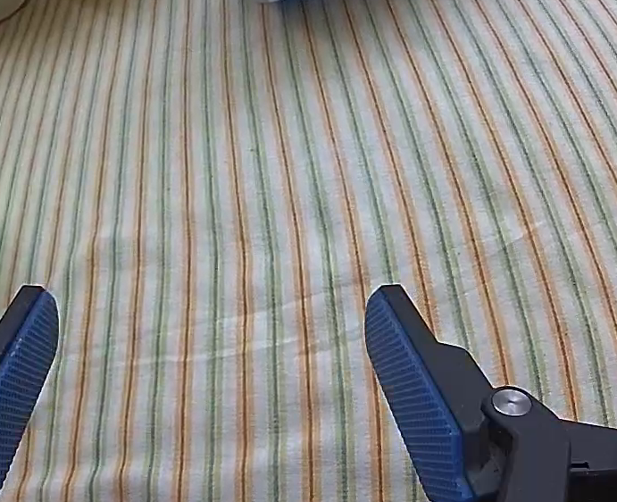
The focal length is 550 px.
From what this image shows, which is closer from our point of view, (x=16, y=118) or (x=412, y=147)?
(x=412, y=147)

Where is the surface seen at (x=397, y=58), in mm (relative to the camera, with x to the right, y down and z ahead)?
(36, -72, 199)

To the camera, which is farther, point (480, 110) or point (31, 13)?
point (31, 13)

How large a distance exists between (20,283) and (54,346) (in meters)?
0.10

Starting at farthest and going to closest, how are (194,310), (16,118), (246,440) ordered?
(16,118), (194,310), (246,440)

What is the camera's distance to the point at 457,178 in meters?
0.17

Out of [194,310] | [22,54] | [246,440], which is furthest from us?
[22,54]

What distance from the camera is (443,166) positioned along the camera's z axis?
0.17m

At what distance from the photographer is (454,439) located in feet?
0.24

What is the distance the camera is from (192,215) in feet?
0.61

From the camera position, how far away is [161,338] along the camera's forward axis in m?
0.17

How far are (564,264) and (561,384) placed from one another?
0.116 feet

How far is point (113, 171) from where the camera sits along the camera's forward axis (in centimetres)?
20.2

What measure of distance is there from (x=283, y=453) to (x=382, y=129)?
0.11 metres

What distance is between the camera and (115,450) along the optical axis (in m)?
0.15

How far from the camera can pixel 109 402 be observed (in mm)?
160

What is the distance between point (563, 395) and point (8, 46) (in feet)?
1.01

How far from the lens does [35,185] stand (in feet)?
0.68

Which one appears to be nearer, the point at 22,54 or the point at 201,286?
the point at 201,286

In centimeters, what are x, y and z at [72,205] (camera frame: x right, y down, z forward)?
(-9.0, -1.6, 19.8)

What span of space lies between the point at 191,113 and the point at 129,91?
0.04 m

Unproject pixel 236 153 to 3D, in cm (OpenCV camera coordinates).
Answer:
(-2.6, -3.5, 19.4)

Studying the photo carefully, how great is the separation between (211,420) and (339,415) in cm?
3.6
